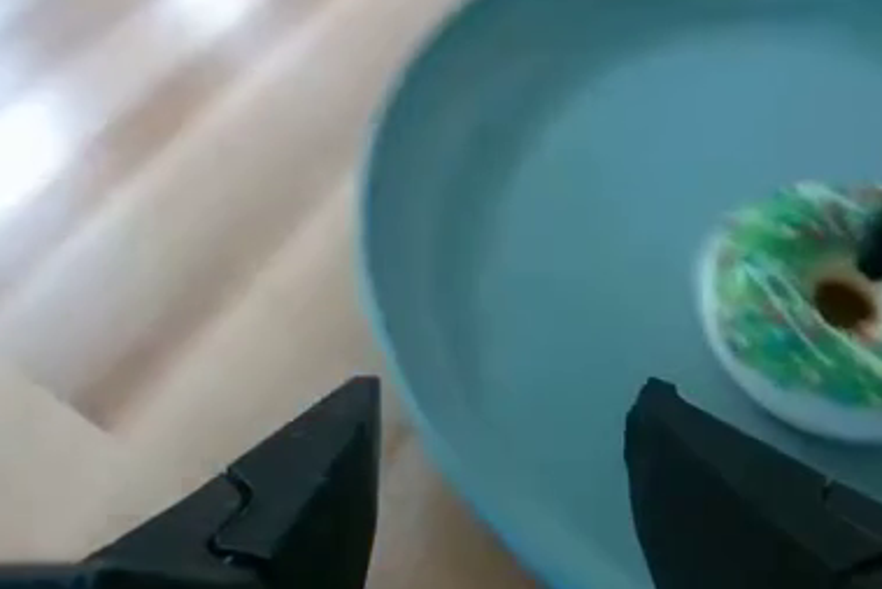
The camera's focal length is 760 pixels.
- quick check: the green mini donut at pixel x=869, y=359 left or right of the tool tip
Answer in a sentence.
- In the photo, the green mini donut at pixel x=869, y=359 is found to the right of the gripper.
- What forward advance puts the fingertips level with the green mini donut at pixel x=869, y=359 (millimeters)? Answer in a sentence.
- The green mini donut at pixel x=869, y=359 lies ahead of the gripper tips, along the gripper axis, by 14 millimeters.
